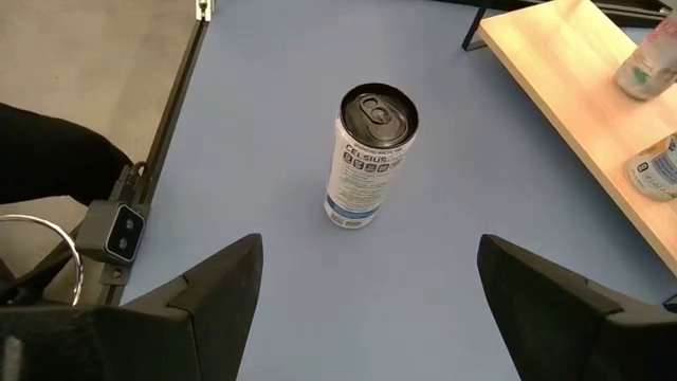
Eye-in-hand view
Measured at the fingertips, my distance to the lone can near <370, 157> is 0.128 m.
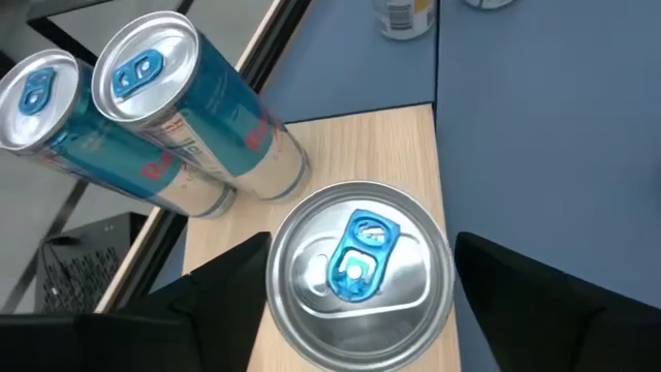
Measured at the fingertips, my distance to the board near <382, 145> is 0.144 m.
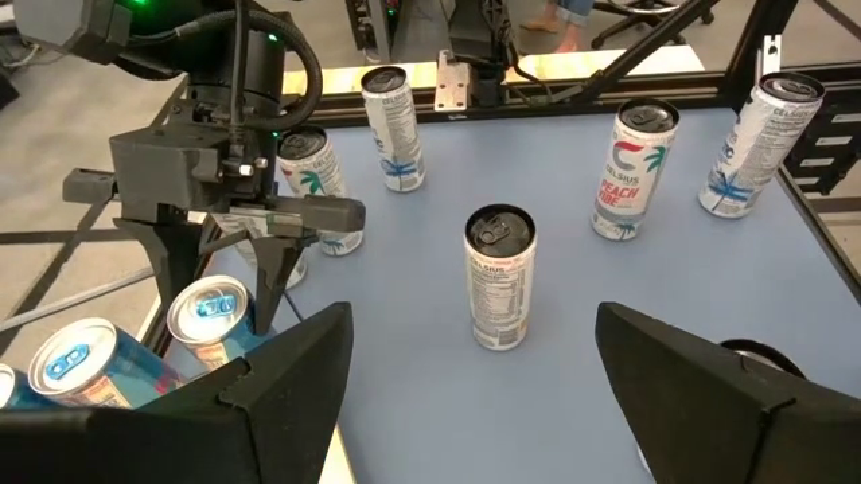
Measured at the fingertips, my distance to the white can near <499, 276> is 0.231 m.
